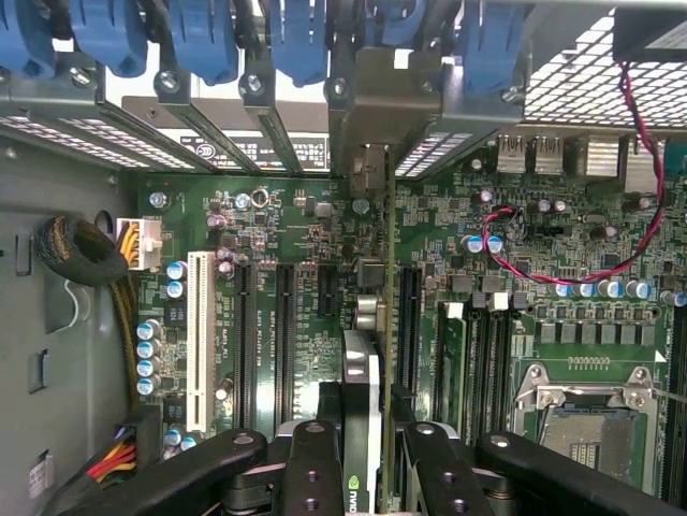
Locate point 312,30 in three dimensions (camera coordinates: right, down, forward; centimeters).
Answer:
(-0.6, -4.9, 8.8)

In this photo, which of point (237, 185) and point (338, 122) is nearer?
point (338, 122)

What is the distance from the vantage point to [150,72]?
9.9 cm

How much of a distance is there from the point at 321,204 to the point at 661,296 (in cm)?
18.1

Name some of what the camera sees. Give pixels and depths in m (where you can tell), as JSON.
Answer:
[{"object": "processor socket", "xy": [586, 415], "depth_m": 0.216}, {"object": "gpu", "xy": [362, 372]}, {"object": "red-black wire", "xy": [602, 274]}]

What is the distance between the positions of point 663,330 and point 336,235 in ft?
0.58

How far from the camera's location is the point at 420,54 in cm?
9.8

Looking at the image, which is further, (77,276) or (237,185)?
(237,185)

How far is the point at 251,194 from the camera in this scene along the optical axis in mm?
209

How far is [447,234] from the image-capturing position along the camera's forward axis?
21.3 cm

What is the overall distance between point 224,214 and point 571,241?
0.18 meters

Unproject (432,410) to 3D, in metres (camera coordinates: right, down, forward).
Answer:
(0.046, 0.075, 0.216)

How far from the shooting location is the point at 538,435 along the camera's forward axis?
0.712ft

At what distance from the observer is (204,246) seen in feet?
0.69

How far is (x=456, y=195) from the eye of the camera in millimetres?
212

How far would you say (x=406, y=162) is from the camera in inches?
6.48

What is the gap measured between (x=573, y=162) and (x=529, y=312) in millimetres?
75
